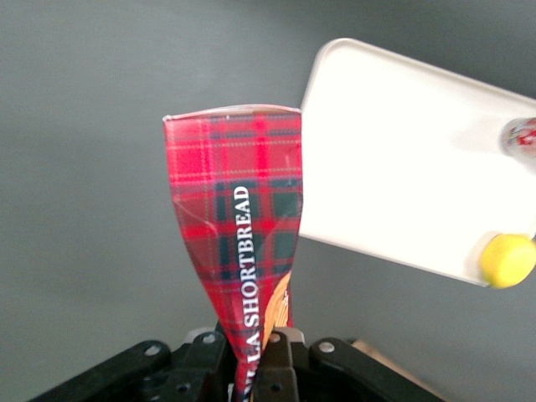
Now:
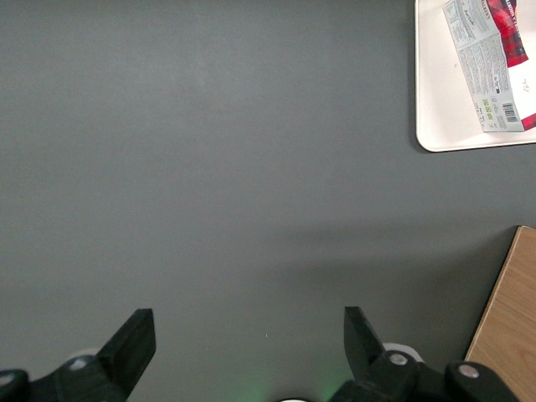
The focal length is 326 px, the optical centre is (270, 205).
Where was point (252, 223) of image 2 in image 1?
[57, 232]
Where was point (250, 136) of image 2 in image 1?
[84, 132]
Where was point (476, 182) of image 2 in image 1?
[324, 279]
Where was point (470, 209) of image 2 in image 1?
[309, 305]
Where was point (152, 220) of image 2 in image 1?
out of view
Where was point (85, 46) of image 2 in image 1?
out of view
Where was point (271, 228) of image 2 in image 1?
[78, 246]
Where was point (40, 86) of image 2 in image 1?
out of view
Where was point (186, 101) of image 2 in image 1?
[14, 58]
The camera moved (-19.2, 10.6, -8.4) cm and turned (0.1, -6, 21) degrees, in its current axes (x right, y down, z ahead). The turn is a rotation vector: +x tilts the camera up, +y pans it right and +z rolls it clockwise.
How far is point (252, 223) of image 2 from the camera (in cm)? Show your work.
Match in image 1: (57, 232)
Lens distortion: small
Without the rotation = (57, 232) rotated by (-0.1, 6, -21) degrees = (124, 295)
Parallax in x = 124 − 252 = -128 px
Pixels from centre = 124 − 270 = -146 px
Depth = (focal length × move right − pixels from centre × move ahead) / parallax = (326 × (-19.2) − (-146) × (-8.4)) / (-128) = (-6259.2 − 1226.4) / (-128) = -7485.6 / (-128) = 58.5 cm
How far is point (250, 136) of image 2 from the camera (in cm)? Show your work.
Match in image 1: (84, 132)
Lens distortion: small
Without the rotation = (84, 132) rotated by (-0.1, 6, -21) degrees = (114, 198)
Parallax in x = 114 − 250 = -136 px
Pixels from centre = 114 − 270 = -156 px
Depth = (focal length × move right − pixels from centre × move ahead) / parallax = (326 × (-19.2) − (-156) × (-8.4)) / (-136) = (-6259.2 − 1310.4) / (-136) = -7569.6 / (-136) = 55.7 cm
